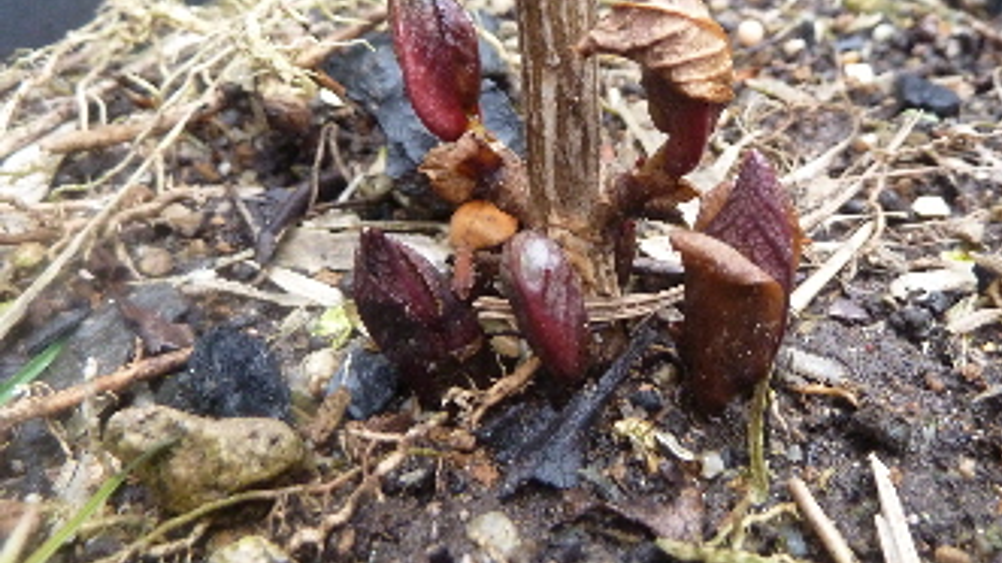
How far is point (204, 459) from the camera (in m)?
0.109
